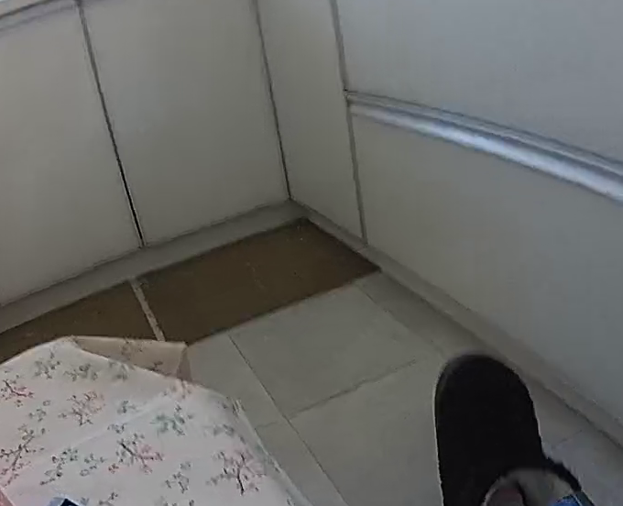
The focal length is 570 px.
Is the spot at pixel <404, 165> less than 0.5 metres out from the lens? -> No
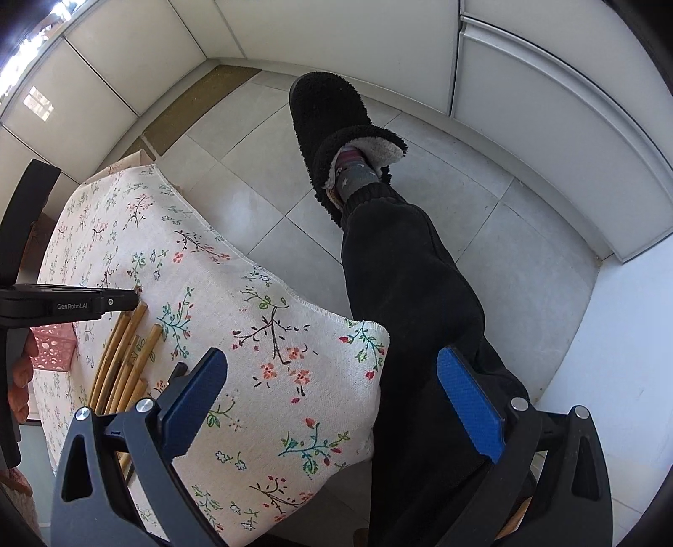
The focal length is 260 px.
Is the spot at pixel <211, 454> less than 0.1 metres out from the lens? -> No
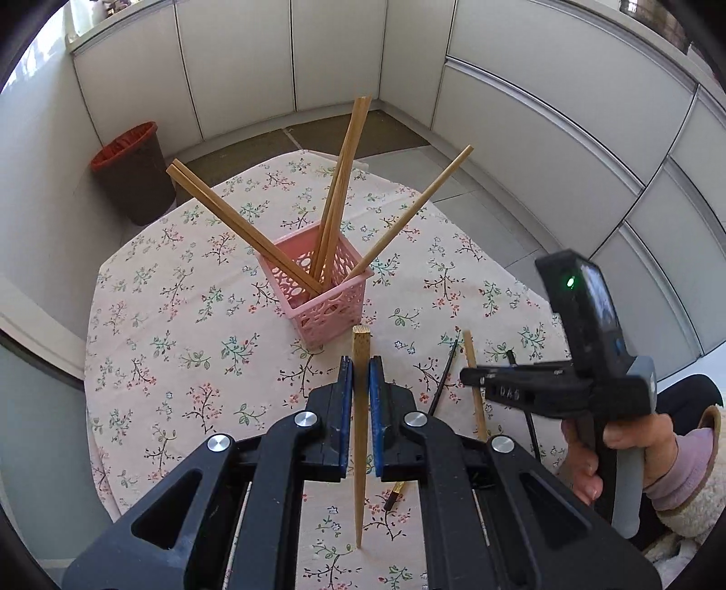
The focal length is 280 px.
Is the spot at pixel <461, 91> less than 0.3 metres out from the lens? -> No
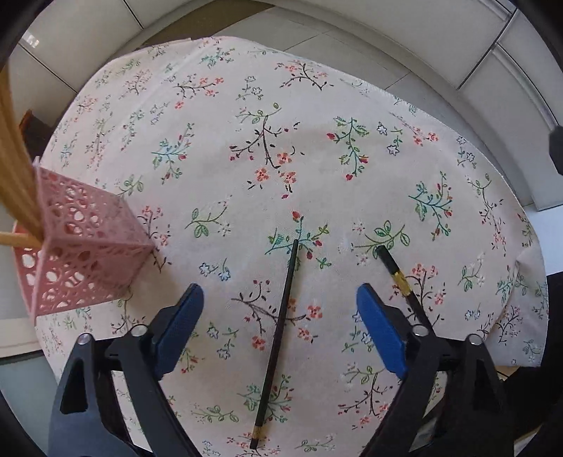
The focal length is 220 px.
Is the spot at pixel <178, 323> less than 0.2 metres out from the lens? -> Yes
